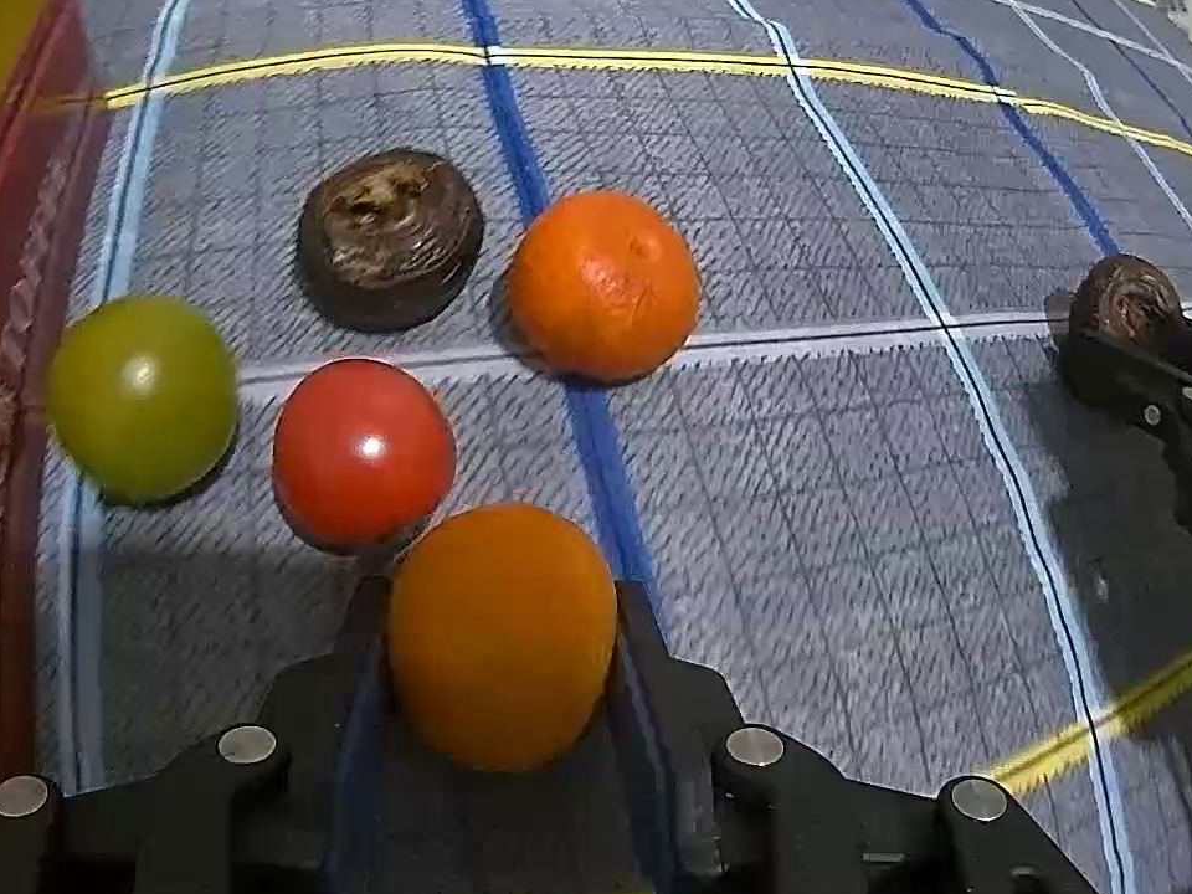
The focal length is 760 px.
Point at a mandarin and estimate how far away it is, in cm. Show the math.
Position in the image: (602, 284)
Endpoints: (532, 222), (669, 359)
Size in pixels = sqrt((669 - 532)^2 + (359 - 222)^2) = 194 px
Actual size ≈ 3.7 cm
Distance from the camera = focal length * actual size / size in pixels = 760 * 3.7 / 194 = 14.5 cm
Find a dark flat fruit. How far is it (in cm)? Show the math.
Position in the image: (391, 239)
Endpoints: (296, 240), (482, 240)
Size in pixels = 482 - 296 = 186 px
Actual size ≈ 3.8 cm
Distance from the camera = focal length * actual size / size in pixels = 760 * 3.8 / 186 = 15.5 cm
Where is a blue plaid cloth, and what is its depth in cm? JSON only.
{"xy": [805, 431], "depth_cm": 15.5}
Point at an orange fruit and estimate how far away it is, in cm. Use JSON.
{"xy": [501, 636], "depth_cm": 9.4}
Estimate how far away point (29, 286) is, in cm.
13.5
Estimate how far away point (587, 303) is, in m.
0.137
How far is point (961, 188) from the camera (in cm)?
20.7
